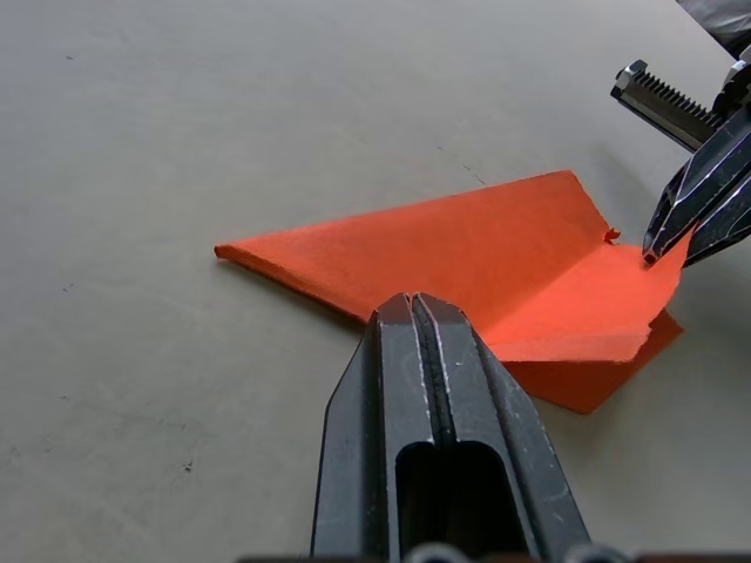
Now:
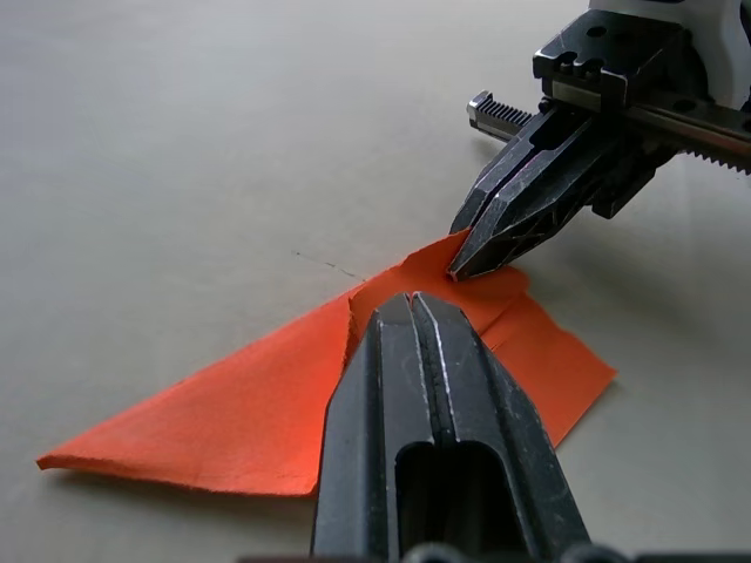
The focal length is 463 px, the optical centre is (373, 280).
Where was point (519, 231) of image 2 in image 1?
moved
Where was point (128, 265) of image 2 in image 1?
[320, 129]
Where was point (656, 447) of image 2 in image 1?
[721, 429]
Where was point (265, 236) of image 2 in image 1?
[429, 145]
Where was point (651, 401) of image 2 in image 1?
[720, 392]
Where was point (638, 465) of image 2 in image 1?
[707, 437]
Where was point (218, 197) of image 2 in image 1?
[392, 99]
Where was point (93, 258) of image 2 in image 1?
[292, 112]
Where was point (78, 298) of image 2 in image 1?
[280, 141]
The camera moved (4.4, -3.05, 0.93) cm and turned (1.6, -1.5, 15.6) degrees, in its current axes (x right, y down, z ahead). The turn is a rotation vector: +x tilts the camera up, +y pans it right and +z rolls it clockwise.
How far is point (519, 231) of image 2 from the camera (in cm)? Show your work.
Same point in image 1: it moved, so can't triangulate
Depth by eye ~ 14.5 cm
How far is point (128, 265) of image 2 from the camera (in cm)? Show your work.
Same point in image 1: (320, 129)
Lens distortion: small
Without the rotation = (320, 129) rotated by (-1.6, 1.5, -15.6) degrees = (296, 161)
Parallax in x = 296 - 128 = 168 px
Pixels from centre = 296 - 373 = -77 px
Depth = (focal length * move right - pixels from centre * move ahead) / parallax = (463 * 4.4 - (-77) * 0.93) / 168 = (2037.2 - (-71.61)) / 168 = 2108.81 / 168 = 12.6 cm
